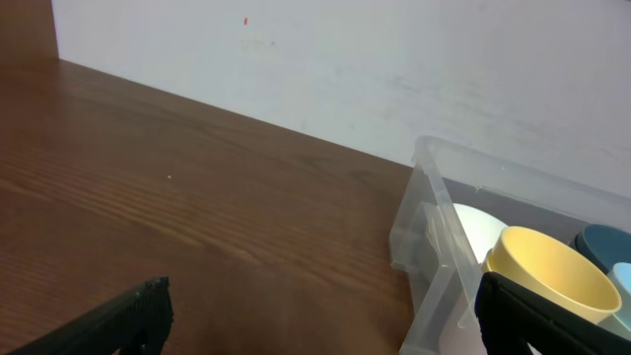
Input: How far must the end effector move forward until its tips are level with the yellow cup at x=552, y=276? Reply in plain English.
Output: The yellow cup at x=552, y=276: 10.2 centimeters.
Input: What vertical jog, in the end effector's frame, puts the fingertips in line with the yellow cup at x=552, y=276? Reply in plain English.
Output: The up/down offset of the yellow cup at x=552, y=276 from the tool axis, in the end effector's frame, is 9.1 centimeters down.
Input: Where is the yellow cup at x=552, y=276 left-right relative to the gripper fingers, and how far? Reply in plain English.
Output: Roughly 16.9 centimeters to the right for the yellow cup at x=552, y=276.
